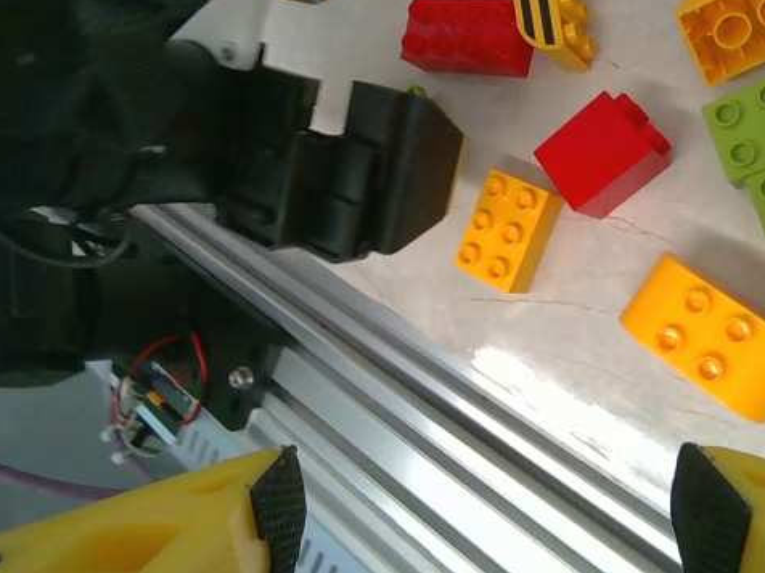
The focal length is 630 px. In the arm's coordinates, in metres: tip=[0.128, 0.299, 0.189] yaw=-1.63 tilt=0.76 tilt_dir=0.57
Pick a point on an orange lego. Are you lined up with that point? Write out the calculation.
Orange lego: pixel (699, 329)
Where the gripper would land, going straight down: (688, 392)
Offset right in the picture ≈ 0.006 m
Offset up in the picture ≈ 0.021 m
Picture right, in the arm's axes = (cos(yaw), sin(yaw)) = (cos(-1.63), sin(-1.63)) = (-0.059, -0.998)
Picture up, in the arm's axes = (-sin(yaw), cos(yaw)) = (0.998, -0.059)
Move = offset right × picture right + offset up × picture up = 0.006 × (-0.059, -0.998) + 0.021 × (0.998, -0.059) = (0.021, -0.007) m
Target = tip + move = (0.128, 0.299) + (0.021, -0.007) = (0.149, 0.292) m
Distance to move = √(0.021² + (-0.007)²) = 0.022 m
Lined up (within 0.02 m)? 0.022 ≥ 0.02, so no
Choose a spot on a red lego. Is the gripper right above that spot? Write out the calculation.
Red lego: pixel (606, 153)
Where the gripper would land, going straight down: (688, 392)
Offset right in the picture ≈ -0.027 m
Offset up in the picture ≈ 0.089 m
Picture right, in the arm's axes = (cos(yaw), sin(yaw)) = (cos(-1.63), sin(-1.63)) = (-0.059, -0.998)
Picture up, in the arm's axes = (-sin(yaw), cos(yaw)) = (0.998, -0.059)
Move = offset right × picture right + offset up × picture up = -0.027 × (-0.059, -0.998) + 0.089 × (0.998, -0.059) = (0.090, 0.022) m
Target = tip + move = (0.128, 0.299) + (0.090, 0.022) = (0.218, 0.321) m
Distance to move = √(0.090² + 0.022²) = 0.093 m
Lined up (within 0.02 m)? 0.093 ≥ 0.02, so no
